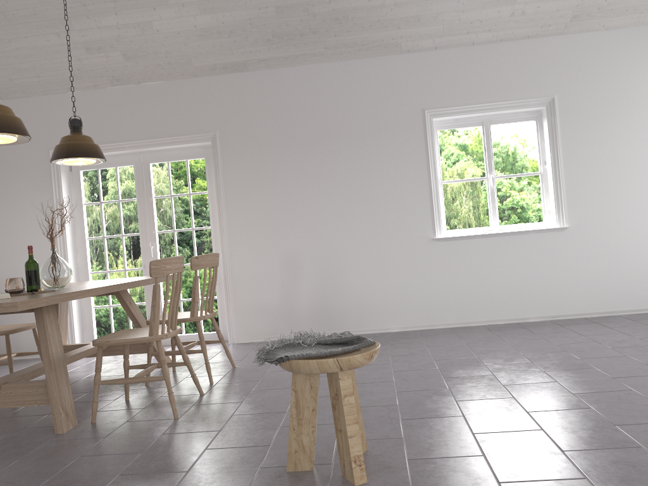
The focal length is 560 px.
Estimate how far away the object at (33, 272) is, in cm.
361.0
